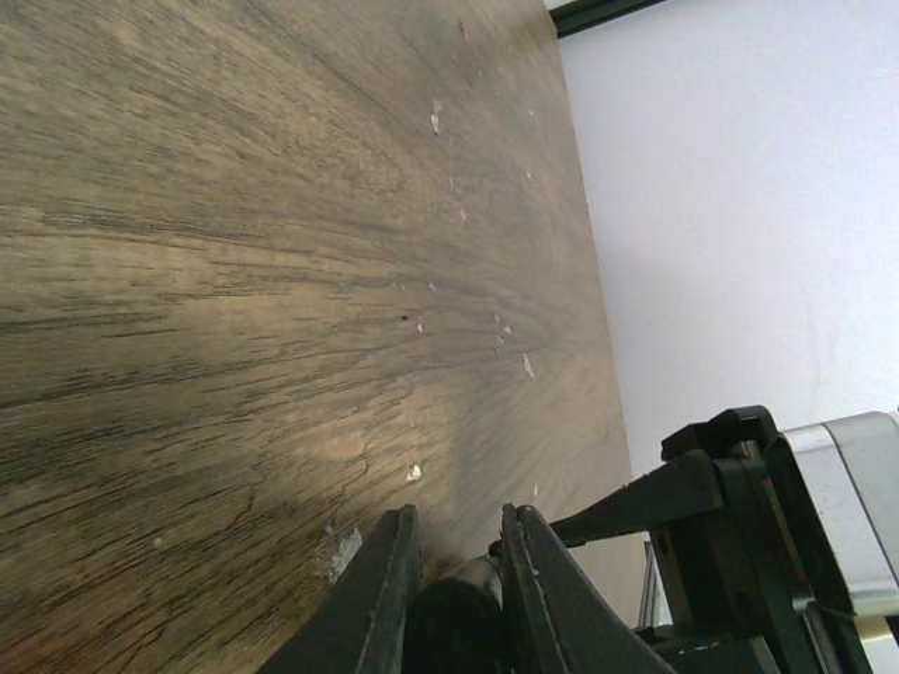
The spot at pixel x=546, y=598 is 7 cm above the table.
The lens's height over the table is 9 cm.
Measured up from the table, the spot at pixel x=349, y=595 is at 5 cm.
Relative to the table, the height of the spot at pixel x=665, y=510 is 7 cm.
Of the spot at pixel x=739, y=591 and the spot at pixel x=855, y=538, the spot at pixel x=739, y=591 is lower.
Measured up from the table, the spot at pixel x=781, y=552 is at 10 cm.
